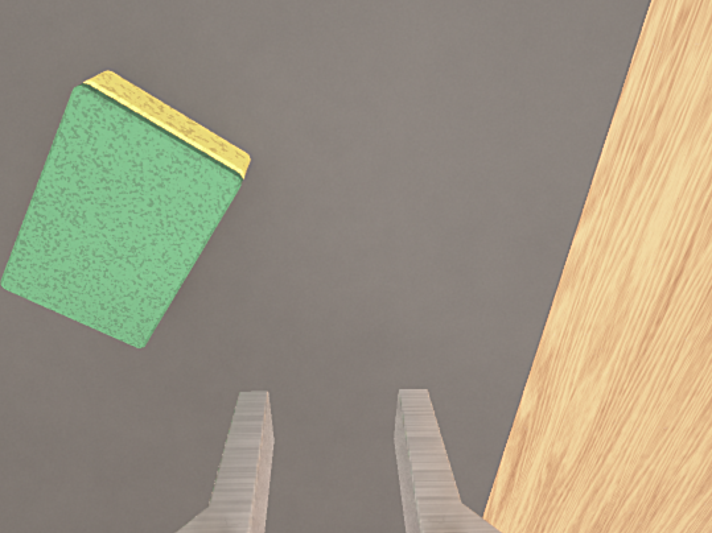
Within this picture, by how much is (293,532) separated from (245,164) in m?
0.241

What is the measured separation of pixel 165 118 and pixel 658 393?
1.758 m

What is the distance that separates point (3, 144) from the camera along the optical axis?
18.4cm

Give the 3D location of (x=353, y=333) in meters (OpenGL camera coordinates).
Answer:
(-0.002, -0.031, -0.236)

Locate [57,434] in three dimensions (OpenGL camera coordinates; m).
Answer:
(-0.157, -0.088, -0.261)

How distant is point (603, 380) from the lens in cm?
153.5

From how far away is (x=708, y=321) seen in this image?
143.6cm

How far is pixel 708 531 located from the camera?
1.962 m

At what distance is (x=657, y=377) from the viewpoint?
1539 millimetres

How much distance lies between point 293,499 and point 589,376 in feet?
4.701

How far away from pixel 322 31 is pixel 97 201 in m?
0.093

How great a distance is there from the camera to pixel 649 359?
1.500 meters

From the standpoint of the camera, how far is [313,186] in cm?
19.8

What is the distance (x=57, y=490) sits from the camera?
0.284 meters
